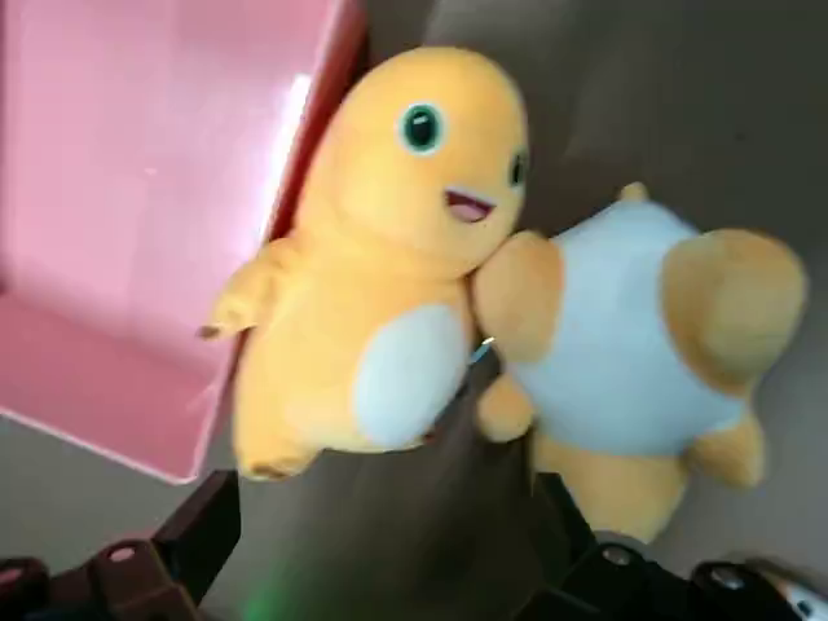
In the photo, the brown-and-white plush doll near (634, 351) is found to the right of the gripper.
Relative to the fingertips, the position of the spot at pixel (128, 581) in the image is lower.
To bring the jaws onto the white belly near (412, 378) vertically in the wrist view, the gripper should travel 0.2 inches up.
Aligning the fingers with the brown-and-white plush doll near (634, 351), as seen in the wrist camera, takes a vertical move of 0.9 inches up.
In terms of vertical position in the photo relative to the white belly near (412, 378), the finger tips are further down.
